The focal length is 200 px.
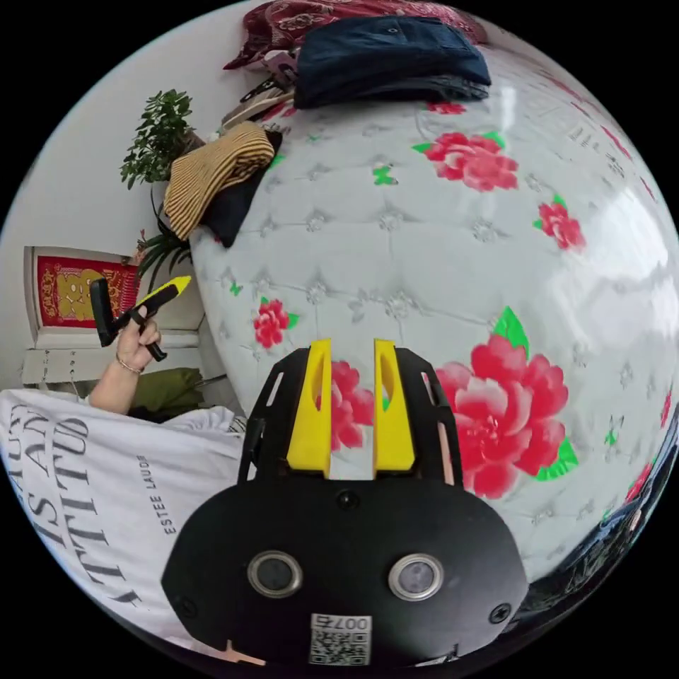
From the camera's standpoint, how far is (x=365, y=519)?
3.9 cm

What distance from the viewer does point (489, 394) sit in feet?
0.575

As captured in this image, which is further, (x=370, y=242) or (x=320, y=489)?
(x=370, y=242)

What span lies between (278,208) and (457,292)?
353 mm

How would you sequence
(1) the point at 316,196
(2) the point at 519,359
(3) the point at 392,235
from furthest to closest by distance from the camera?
(1) the point at 316,196 → (3) the point at 392,235 → (2) the point at 519,359

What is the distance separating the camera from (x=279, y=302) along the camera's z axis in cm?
31.2

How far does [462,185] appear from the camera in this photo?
0.603 feet

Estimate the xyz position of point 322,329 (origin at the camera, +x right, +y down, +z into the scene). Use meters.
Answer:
(-0.025, -0.022, 0.269)

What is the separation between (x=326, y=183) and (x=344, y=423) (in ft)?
1.265

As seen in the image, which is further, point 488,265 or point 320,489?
point 488,265

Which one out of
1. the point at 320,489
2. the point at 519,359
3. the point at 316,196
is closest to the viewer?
the point at 320,489

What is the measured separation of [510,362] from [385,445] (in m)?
0.194

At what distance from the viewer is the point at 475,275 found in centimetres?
17.9

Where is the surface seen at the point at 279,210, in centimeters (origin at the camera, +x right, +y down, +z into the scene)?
(-12.1, -26.4, 32.3)

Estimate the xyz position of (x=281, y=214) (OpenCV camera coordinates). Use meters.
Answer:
(-0.113, -0.249, 0.319)

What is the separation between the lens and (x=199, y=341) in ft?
5.850

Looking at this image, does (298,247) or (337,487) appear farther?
(298,247)

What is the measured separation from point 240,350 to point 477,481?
1.445 ft

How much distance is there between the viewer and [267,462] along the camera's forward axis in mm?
59

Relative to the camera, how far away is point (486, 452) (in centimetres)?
17.4

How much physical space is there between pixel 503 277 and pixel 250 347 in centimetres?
39.8

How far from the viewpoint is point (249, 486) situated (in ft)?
0.152

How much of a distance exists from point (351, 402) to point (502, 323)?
200 mm
